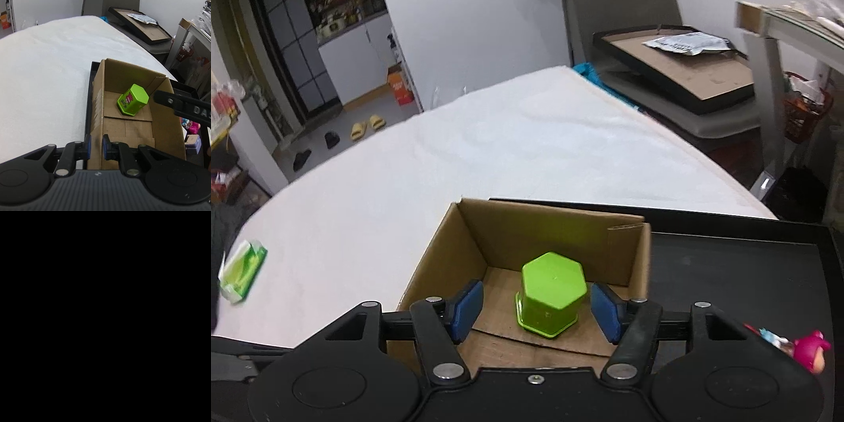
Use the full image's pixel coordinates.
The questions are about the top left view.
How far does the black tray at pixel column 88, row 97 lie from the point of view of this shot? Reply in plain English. Looks like 10.4 in.
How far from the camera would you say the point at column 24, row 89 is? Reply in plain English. It's roughly 10.2 in from the lens.
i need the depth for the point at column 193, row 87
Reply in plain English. I'd say 24.9 in.
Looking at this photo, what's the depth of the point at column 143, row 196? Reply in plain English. It's about 1.6 in away.
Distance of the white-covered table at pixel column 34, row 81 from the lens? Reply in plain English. 10.9 in from the camera.
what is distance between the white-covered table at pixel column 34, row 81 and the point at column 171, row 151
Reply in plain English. Roughly 14.4 in in a straight line.
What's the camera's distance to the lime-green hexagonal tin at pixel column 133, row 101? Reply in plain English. Roughly 9.5 in.
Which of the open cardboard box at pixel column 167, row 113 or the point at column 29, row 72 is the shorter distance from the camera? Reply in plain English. The open cardboard box at pixel column 167, row 113 is closer.
